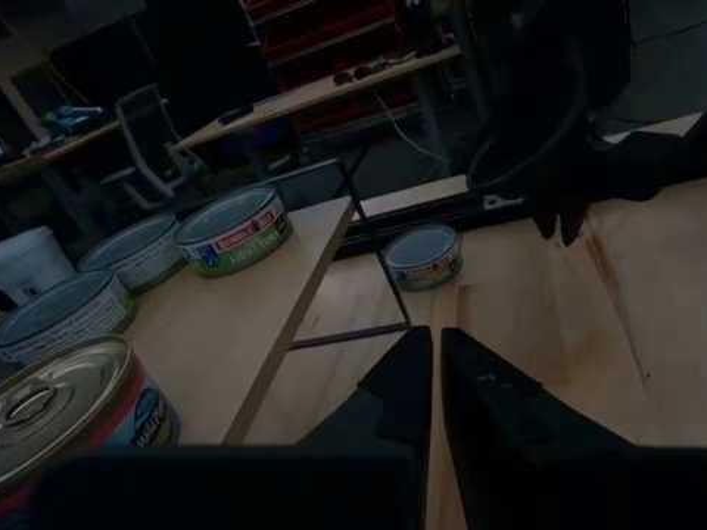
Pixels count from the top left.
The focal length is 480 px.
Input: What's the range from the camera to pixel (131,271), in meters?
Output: The depth is 0.381 meters.
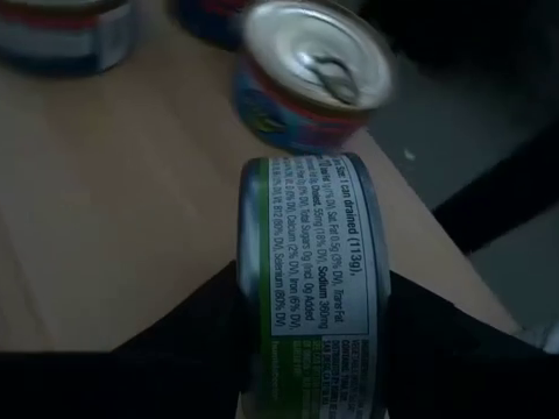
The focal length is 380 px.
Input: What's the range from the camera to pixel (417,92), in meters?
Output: The depth is 1.802 meters.
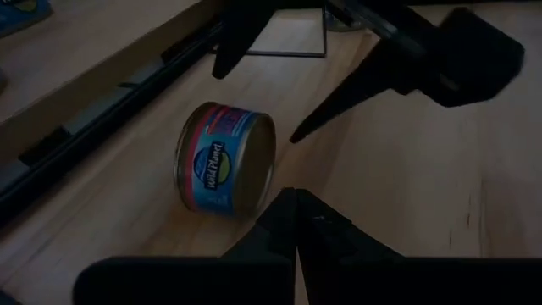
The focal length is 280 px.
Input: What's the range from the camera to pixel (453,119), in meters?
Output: The depth is 0.264 meters.
